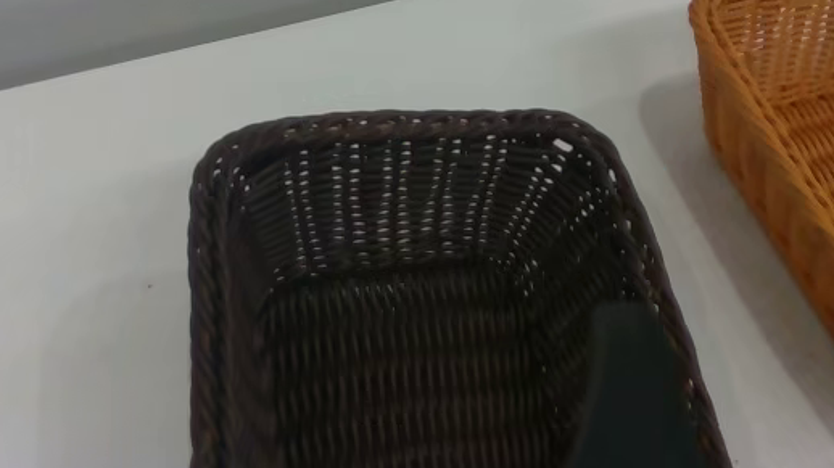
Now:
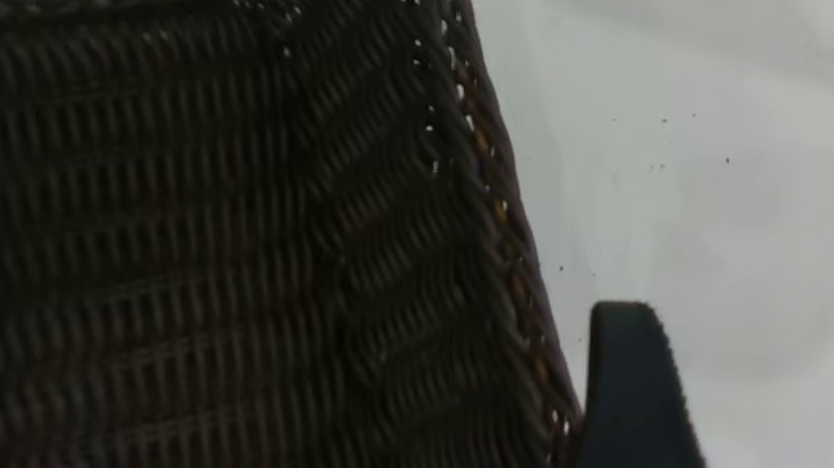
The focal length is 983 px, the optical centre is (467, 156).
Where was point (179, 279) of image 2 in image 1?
[457, 448]
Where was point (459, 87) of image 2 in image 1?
[655, 305]
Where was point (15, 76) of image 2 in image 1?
[353, 306]
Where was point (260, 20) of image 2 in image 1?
[508, 271]
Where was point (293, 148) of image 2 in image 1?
[533, 360]
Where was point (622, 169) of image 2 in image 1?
[783, 388]
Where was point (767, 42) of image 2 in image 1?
out of view
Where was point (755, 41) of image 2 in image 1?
out of view
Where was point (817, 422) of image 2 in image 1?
out of view
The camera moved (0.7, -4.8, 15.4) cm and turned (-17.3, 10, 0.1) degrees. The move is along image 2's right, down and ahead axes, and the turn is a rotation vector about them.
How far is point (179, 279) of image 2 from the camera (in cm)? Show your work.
Same point in image 1: (457, 448)
Lens distortion: small
Without the rotation = (457, 448) rotated by (17.3, -10, -0.1) degrees = (286, 145)
Shift in y = 145 - 279 = -134 px
Pixels from centre = 145 - 156 = -11 px
Depth = (focal length * move down - pixels from centre * move ahead) / shift = (983 * (-4.8) - (-11) * 15.4) / (-134) = (-4718.4 - (-169.4)) / (-134) = -4549 / (-134) = 33.9 cm
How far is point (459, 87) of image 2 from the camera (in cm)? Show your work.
Same point in image 1: (655, 305)
Lens distortion: small
Without the rotation = (655, 305) rotated by (17.3, -10, -0.1) degrees = (480, 5)
Shift in y = 5 - 87 = -82 px
Pixels from centre = 5 - 156 = -151 px
Depth = (focal length * move down - pixels from centre * move ahead) / shift = (983 * (-4.8) - (-151) * 15.4) / (-82) = (-4718.4 - (-2325.4)) / (-82) = -2393 / (-82) = 29.2 cm
